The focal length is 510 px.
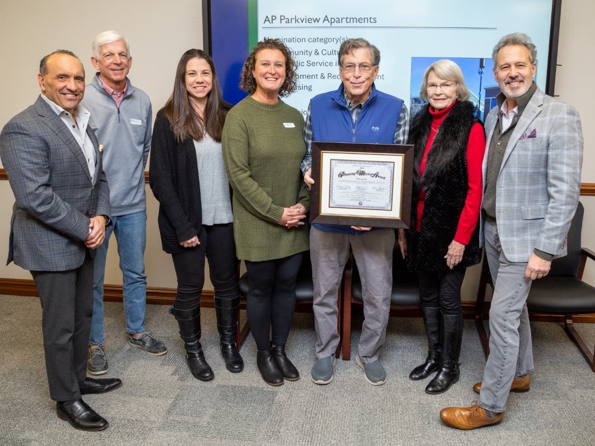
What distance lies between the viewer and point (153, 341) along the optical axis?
291 centimetres

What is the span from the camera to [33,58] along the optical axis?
3.41 metres

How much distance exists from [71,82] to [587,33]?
2.77 m

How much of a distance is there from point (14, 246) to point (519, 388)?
7.65 ft

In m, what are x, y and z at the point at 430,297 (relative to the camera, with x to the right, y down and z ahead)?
(0.65, 0.36, 2.51)

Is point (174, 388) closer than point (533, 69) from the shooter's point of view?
No

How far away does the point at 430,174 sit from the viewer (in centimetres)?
221

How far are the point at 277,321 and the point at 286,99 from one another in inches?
54.0

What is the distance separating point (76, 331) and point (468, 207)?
1785mm

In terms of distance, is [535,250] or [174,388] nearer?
[535,250]

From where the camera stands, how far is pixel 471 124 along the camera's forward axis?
218 cm

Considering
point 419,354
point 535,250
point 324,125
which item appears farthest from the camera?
point 419,354

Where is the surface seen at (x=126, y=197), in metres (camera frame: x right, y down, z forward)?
(-0.87, -0.13, 2.62)

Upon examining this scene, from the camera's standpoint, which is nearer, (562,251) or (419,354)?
(562,251)

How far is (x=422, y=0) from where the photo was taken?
291cm

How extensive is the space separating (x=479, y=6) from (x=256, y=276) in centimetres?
195

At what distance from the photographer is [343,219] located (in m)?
2.25

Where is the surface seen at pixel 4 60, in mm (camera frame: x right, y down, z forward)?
(-1963, -1090, 3447)

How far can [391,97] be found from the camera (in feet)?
7.56

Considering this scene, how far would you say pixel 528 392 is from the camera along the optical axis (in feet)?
8.12

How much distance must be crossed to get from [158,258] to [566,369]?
260 cm

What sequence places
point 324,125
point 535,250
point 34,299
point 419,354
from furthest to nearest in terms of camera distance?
point 34,299 > point 419,354 > point 324,125 > point 535,250

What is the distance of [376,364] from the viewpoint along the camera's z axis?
8.55 feet
